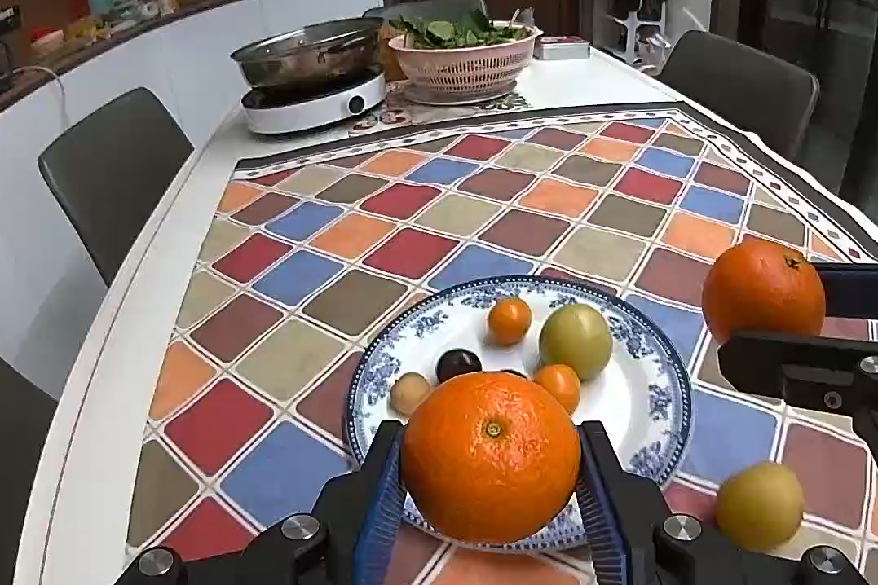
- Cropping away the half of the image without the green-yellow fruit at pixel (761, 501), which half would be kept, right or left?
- right
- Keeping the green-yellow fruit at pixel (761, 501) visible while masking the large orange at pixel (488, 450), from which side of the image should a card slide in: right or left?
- left
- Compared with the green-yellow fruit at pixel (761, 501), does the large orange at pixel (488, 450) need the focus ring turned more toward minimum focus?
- yes
